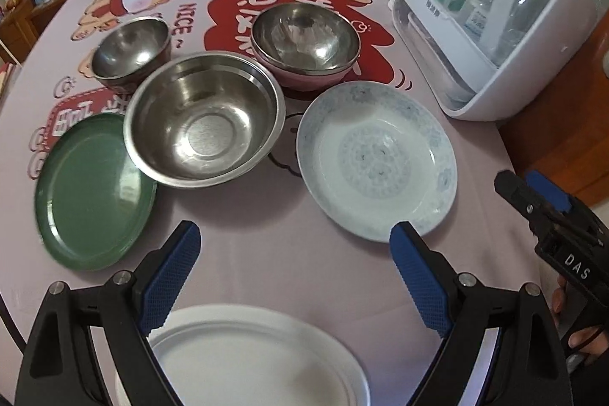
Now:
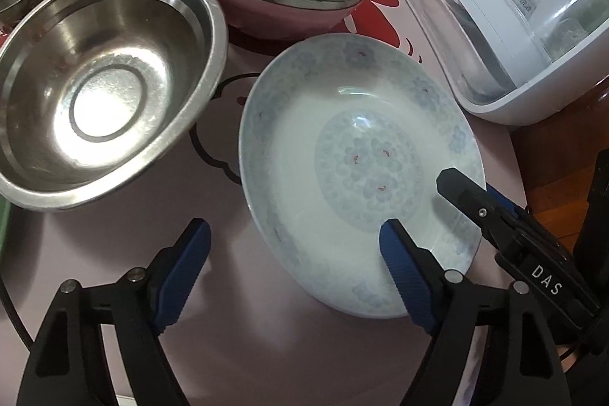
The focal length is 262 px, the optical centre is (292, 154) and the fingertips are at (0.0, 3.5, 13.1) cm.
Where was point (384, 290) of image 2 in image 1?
[384, 228]
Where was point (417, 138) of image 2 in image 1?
[404, 139]
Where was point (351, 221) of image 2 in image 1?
[361, 191]
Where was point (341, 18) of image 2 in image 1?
[348, 69]
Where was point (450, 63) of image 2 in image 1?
[433, 81]
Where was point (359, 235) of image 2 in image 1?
[367, 199]
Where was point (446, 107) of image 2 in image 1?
[424, 116]
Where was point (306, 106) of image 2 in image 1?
[331, 129]
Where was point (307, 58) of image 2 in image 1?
[328, 101]
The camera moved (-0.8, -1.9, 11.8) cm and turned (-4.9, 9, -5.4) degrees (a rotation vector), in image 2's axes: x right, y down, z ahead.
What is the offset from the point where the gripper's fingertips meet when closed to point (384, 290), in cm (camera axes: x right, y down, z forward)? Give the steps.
In image 1: (384, 228)
Lens distortion: too large to triangulate
Depth ~ 12.6 cm
Right of the camera ~ 5.2 cm
Down from the camera ~ 7.6 cm
Offset = (right, down, depth) - fingertips = (5.2, 7.6, 12.6) - (0.0, 3.5, 13.1) = (5.2, 4.1, -0.5) cm
Between the fingers? no
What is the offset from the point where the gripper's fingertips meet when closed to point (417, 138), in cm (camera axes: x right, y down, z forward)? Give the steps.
In image 1: (404, 139)
Lens distortion: small
With the camera's turn undone = (404, 139) rotated by (4.9, -9, 5.4) degrees = (361, 126)
Shift in x = 361 - 417 = -56 px
Pixels from centre = 361 - 292 = 69 px
Depth = (focal length * move right - pixels from centre * move ahead) / shift = (262 * (-0.8) - 69 * 11.8) / (-56) = (-209.6 - 814.2) / (-56) = -1023.8 / (-56) = 18.3 cm
Right of the camera ~ 9.6 cm
Down from the camera ~ -1.2 cm
Offset = (right, down, depth) - fingertips = (9.6, -1.2, 18.3) - (0.0, 3.5, 13.1) = (9.6, -4.7, 5.2) cm
Between the fingers? no
